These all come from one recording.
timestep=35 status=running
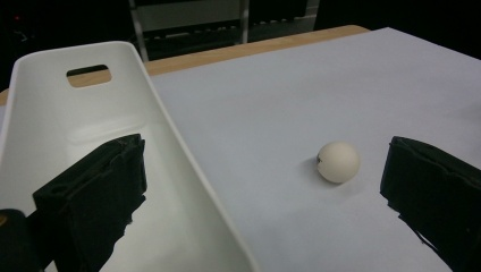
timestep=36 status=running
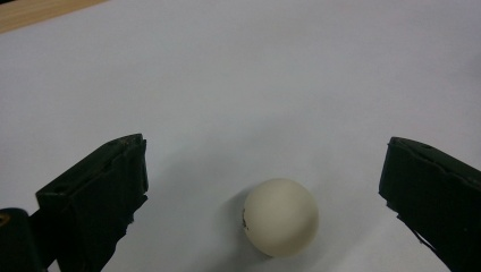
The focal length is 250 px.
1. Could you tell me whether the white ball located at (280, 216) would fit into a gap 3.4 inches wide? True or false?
true
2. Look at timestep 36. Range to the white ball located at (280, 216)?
4.6 inches
